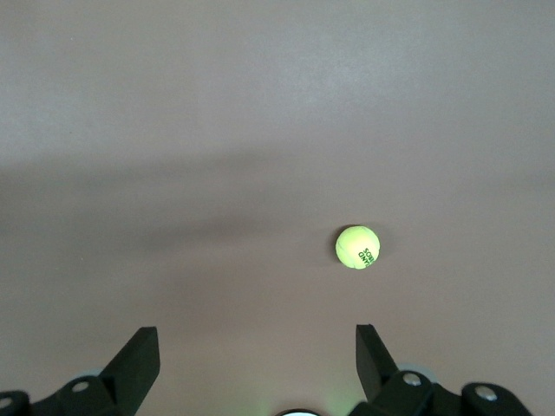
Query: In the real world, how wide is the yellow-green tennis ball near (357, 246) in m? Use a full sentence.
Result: The yellow-green tennis ball near (357, 246) is approximately 0.067 m in width.
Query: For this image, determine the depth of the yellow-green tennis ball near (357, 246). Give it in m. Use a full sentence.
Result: The z-distance from the camera to the yellow-green tennis ball near (357, 246) is 0.514 m.
